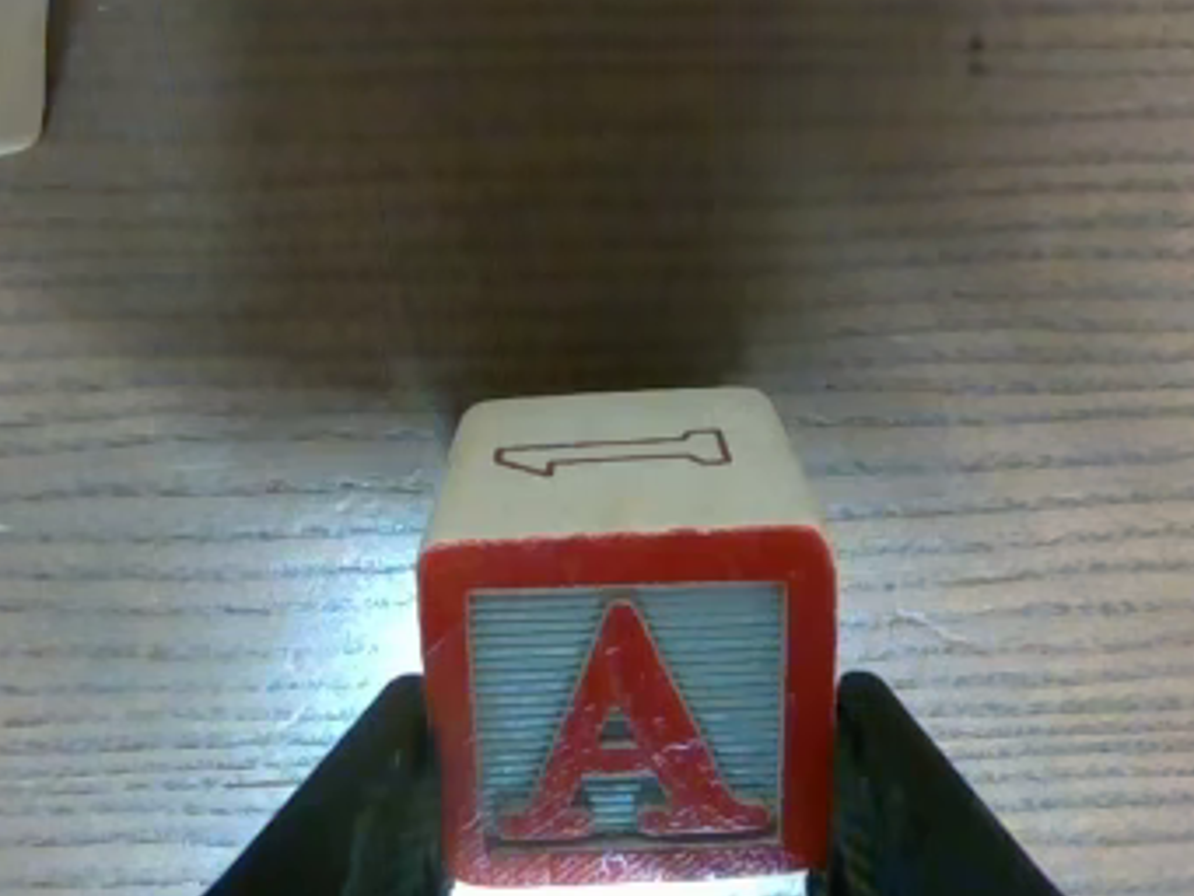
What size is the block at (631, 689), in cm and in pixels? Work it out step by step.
Actual size ≈ 4.1 cm
Edge pixels: (616, 398), (642, 880)
Size in pixels = √((642 − 616)² + (880 − 398)²) = 483 px
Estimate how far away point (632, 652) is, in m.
0.083
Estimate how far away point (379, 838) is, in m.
0.075
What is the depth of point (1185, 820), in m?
0.146
